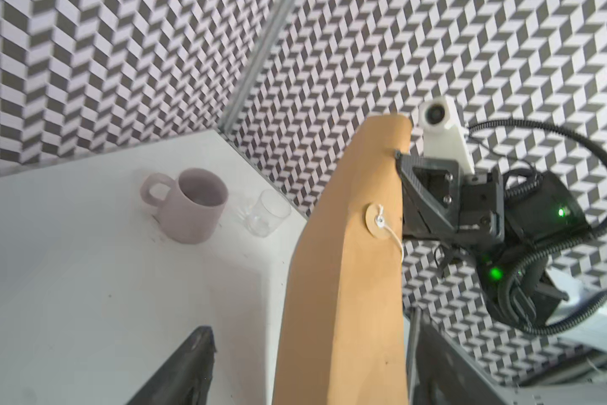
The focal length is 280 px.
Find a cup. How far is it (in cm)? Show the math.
Pixel: (190, 208)
Endpoints: (142, 185), (219, 217)
Apparent size = sqrt((219 - 142)**2 + (217 - 185)**2) = 83 px
Real size ~ 14.2 cm
Distance = focal length * real size / apparent size = 280 * 14.2 / 83 = 47.9 cm
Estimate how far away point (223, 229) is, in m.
0.562
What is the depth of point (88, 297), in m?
0.366
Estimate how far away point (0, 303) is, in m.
0.319
